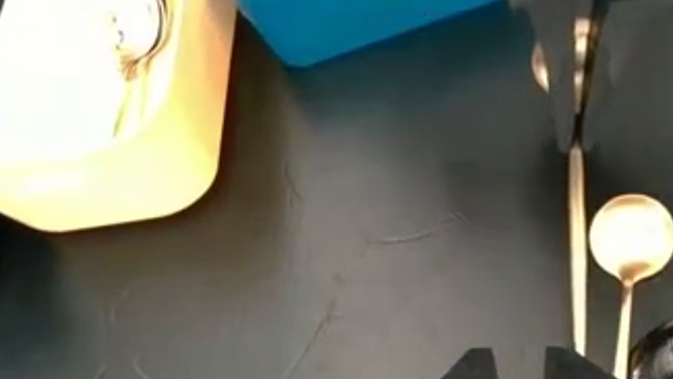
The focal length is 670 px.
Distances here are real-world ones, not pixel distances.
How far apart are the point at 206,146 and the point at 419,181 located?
118mm

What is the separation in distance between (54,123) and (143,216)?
0.328 feet

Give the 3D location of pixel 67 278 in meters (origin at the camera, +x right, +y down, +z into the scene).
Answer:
(-0.146, 0.051, 0.397)

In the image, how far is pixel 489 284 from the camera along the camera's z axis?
31.6cm

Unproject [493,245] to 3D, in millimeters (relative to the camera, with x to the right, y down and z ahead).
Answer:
(79, 28, 327)

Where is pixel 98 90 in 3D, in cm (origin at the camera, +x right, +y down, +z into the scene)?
(-14.7, -6.1, 46.4)

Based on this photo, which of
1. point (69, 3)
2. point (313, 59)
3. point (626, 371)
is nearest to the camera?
point (626, 371)

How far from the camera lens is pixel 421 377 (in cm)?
30.2

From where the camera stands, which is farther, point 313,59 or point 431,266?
point 313,59

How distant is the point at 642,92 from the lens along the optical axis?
351 millimetres

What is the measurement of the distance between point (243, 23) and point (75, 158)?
170mm

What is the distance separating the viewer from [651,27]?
14.72 inches

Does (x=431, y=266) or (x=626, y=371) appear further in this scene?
(x=431, y=266)

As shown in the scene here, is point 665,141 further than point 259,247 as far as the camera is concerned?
No

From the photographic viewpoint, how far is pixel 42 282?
0.400m

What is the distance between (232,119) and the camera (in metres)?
0.428

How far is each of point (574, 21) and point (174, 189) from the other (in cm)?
22.4

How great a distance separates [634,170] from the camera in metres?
0.326

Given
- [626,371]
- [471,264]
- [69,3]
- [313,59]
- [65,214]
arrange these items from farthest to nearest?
[69,3], [313,59], [65,214], [471,264], [626,371]

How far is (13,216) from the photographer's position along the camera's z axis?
15.42 inches

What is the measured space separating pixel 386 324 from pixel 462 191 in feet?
0.270

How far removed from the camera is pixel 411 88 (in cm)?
40.1

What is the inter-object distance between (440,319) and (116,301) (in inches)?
6.93
